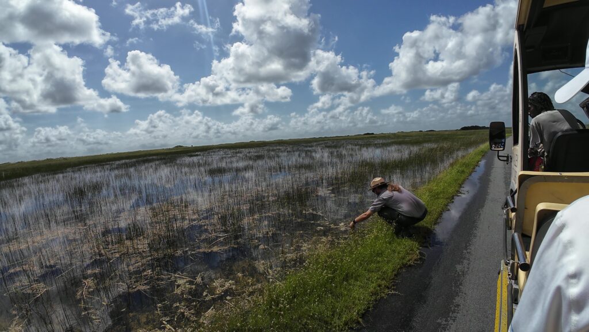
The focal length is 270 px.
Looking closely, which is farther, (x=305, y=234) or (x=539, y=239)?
(x=305, y=234)

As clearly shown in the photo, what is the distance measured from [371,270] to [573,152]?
2.69 metres

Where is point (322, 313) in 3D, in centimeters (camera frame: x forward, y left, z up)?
(323, -33, -175)

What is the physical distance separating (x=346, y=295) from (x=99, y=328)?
346 cm

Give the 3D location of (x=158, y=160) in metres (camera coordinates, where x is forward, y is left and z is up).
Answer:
(28.38, 14.18, 0.57)

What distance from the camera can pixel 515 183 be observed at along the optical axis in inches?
131

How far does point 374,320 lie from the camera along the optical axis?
3.10 metres

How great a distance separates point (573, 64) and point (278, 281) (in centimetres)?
516

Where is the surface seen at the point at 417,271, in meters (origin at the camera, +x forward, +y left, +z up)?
(4.01, -1.82, -1.55)

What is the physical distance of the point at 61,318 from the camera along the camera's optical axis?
4062 mm

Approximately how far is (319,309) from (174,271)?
3140 millimetres

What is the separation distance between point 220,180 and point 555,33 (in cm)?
1264

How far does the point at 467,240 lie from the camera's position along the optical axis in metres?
4.92

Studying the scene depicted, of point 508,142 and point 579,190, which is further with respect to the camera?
point 508,142

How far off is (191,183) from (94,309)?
9.54 meters

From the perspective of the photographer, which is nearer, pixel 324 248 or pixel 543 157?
pixel 543 157

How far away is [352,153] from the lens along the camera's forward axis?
23516mm

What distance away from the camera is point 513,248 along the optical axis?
250 centimetres

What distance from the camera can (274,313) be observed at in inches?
130

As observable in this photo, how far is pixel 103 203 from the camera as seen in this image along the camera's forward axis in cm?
1053

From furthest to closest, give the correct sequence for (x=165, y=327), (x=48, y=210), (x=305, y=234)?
(x=48, y=210), (x=305, y=234), (x=165, y=327)

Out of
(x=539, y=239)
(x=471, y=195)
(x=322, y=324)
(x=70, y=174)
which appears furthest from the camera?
(x=70, y=174)

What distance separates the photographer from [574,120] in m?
3.19
